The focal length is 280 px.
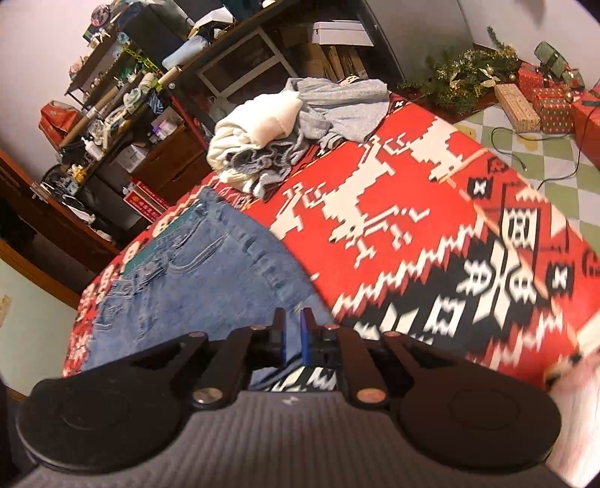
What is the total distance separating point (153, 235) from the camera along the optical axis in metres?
0.565

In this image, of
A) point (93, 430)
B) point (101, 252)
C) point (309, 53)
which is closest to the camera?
point (93, 430)

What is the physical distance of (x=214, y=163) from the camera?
410mm

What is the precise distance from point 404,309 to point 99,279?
0.806 m

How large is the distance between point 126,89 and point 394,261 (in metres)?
1.808

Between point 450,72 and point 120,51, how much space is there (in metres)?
1.800

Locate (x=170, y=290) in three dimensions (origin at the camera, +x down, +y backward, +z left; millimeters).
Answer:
(61, -356, 165)

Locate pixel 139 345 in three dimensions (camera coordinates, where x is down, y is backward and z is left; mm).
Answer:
(136, -325, 206)

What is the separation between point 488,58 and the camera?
2.673ft

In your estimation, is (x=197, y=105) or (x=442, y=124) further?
(x=197, y=105)

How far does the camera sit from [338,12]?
98.3 centimetres

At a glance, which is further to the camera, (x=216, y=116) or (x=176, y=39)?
(x=216, y=116)

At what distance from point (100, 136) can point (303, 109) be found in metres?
1.591

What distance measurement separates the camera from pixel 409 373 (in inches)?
2.41

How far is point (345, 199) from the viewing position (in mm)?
281

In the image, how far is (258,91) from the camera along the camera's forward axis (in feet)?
4.748

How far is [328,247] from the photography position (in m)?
0.260

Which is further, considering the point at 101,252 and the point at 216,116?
the point at 101,252

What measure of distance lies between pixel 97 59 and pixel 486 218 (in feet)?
6.732

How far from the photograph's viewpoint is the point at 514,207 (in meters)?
0.164

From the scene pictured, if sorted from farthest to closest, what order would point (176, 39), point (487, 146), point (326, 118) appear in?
point (176, 39) > point (487, 146) > point (326, 118)

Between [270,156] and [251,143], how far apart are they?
34 millimetres

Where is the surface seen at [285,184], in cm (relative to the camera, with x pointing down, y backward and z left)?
(-8.2, -36.5, 0.6)
